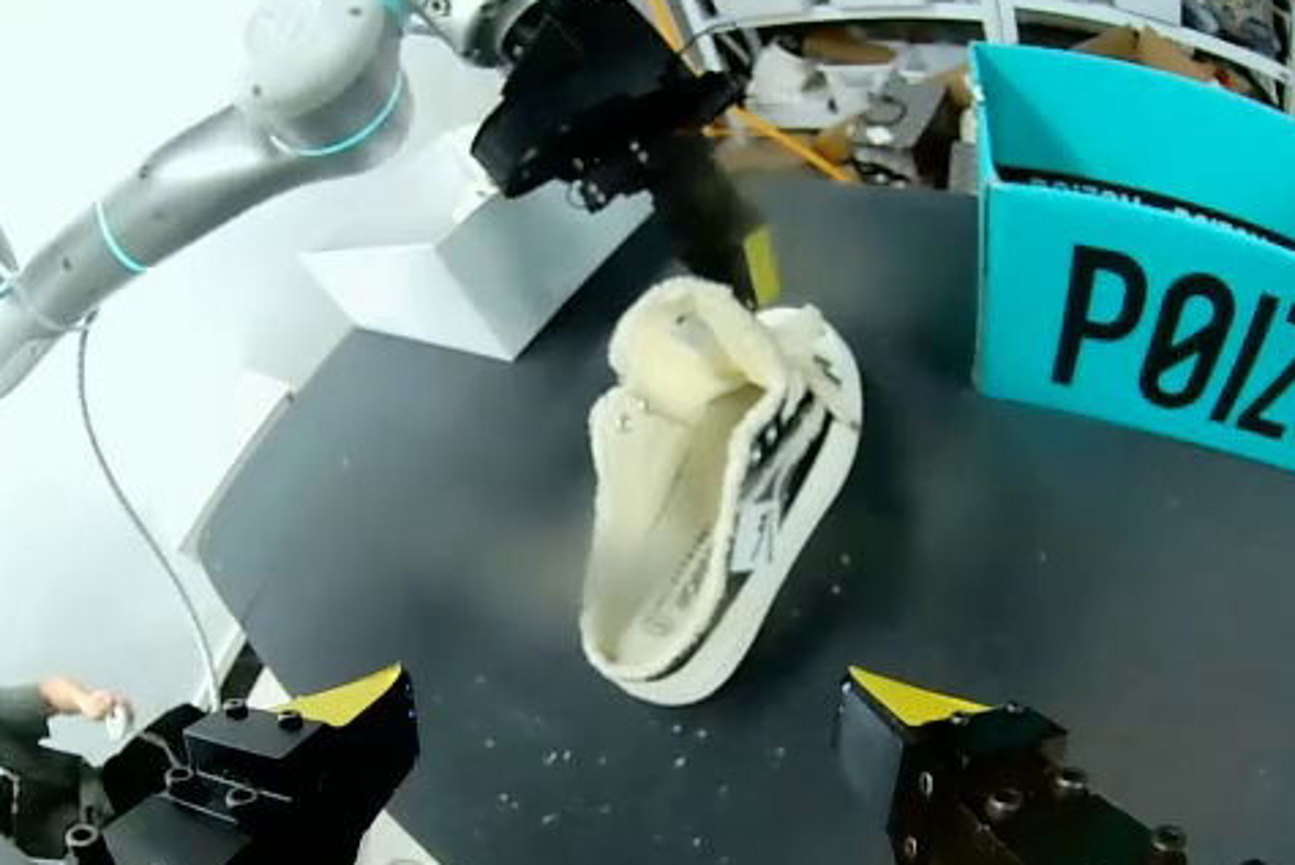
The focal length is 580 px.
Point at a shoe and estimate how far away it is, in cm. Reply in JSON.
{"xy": [707, 473], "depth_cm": 32.0}
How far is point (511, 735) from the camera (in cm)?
31.5
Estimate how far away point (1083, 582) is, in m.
0.23
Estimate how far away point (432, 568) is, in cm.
41.7
